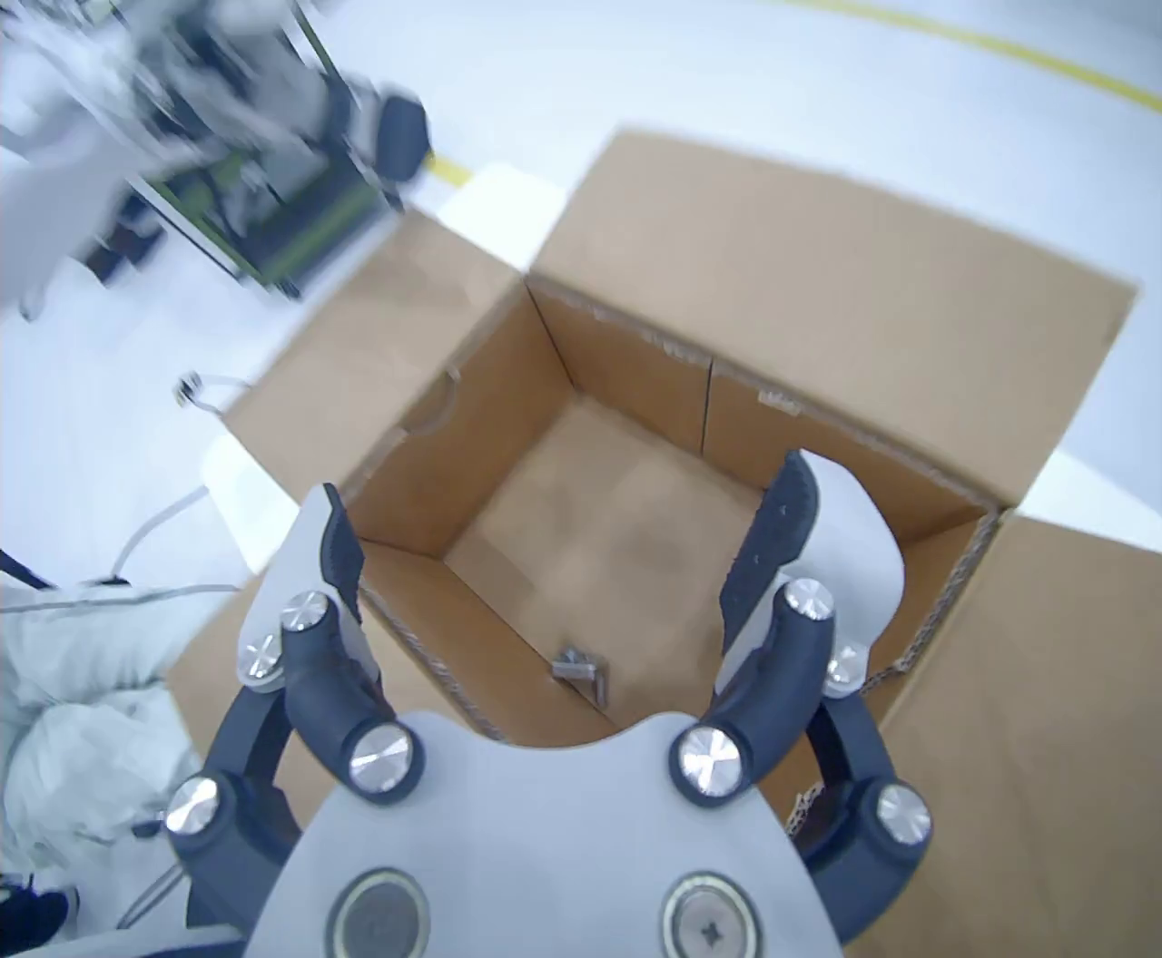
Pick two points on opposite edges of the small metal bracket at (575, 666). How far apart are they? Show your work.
Real size ≈ 4.7 cm
Edges: (558, 655), (607, 688)
Apparent size = √((607 − 558)² + (688 − 655)²) = 59 px
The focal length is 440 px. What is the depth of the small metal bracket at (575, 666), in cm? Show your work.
Distance = focal length × real size / apparent size = 440 × 4.7 / 59 = 35.1 cm
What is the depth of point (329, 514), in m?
0.101
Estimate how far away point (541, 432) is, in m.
0.425
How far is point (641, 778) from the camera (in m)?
0.058
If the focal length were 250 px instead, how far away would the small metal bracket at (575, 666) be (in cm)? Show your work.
Distance = focal length × real size / apparent size = 250 × 4.7 / 59 = 19.9 cm
